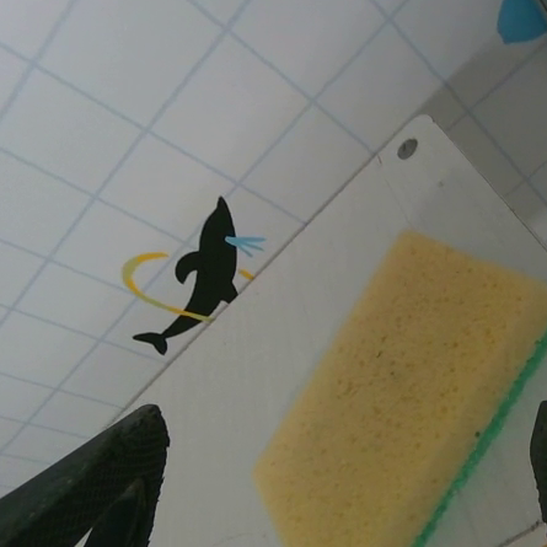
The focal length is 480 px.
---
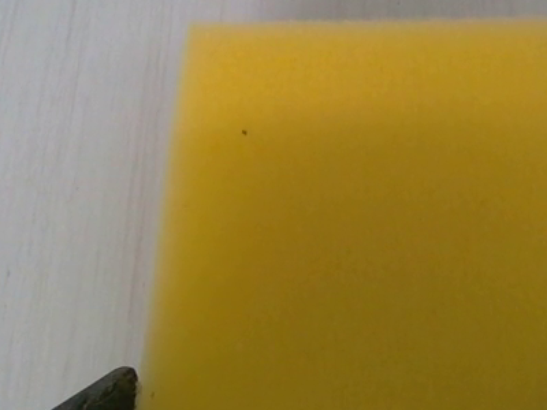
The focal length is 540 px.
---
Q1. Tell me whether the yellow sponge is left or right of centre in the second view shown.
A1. right

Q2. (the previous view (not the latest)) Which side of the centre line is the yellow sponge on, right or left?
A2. right

